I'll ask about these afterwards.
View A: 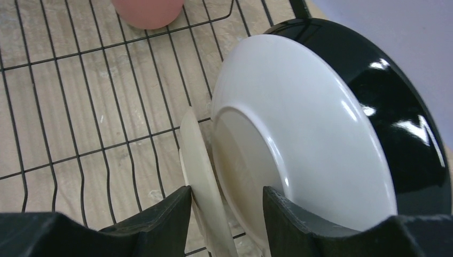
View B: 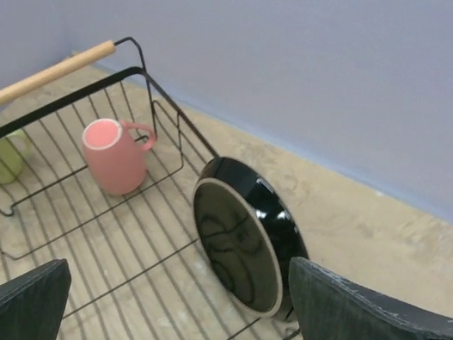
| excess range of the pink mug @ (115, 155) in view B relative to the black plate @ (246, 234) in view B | 0.116 metres |
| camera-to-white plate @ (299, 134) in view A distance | 0.119 metres |
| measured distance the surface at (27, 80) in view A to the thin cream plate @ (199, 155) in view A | 0.277 metres |
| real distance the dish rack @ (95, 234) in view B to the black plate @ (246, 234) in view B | 0.277 metres |
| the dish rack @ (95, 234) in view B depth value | 0.552 metres |
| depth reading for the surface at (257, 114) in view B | 0.640 metres |
